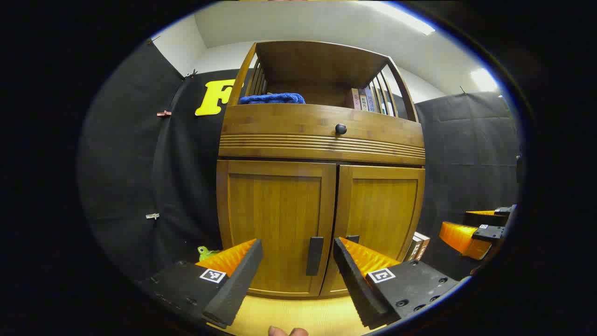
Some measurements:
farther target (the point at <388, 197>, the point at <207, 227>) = the point at <207, 227>
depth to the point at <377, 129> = 32 cm
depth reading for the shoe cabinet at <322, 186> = 32 cm
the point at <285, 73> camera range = 63 cm
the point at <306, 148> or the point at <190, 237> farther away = the point at <190, 237>
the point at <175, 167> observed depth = 68 cm
